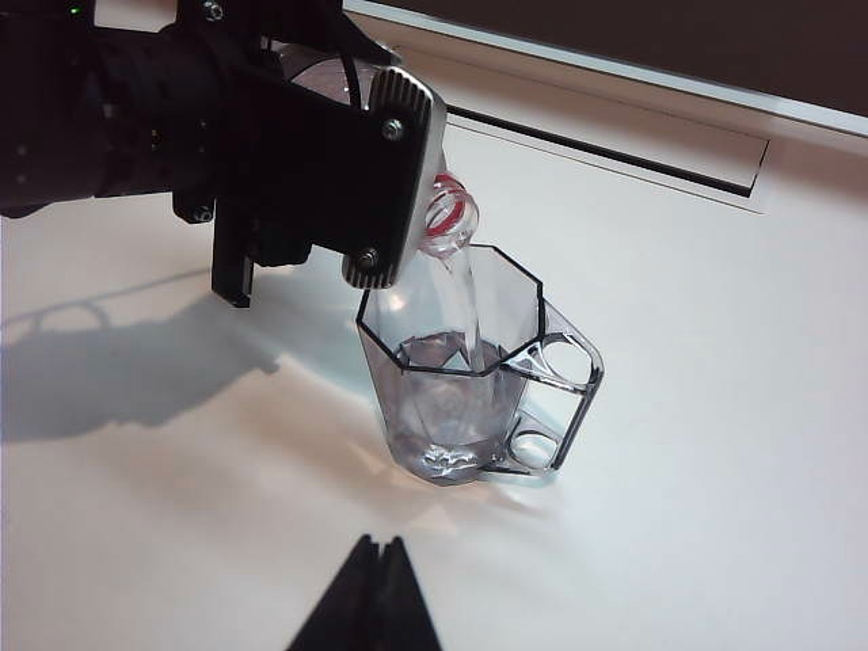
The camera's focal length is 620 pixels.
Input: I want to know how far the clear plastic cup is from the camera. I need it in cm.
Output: 27
